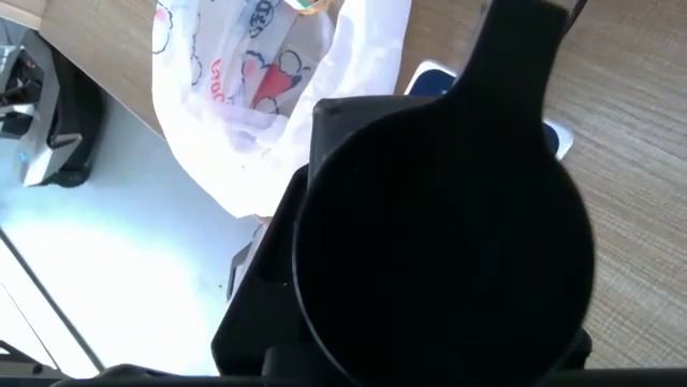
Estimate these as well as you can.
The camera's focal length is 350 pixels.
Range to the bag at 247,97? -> 341 millimetres
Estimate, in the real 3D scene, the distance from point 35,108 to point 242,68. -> 1894 millimetres
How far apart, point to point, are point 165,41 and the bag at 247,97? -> 82 millimetres
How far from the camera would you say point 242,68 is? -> 340 millimetres
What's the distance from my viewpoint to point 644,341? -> 206 millimetres
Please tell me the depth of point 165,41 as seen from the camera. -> 305 millimetres
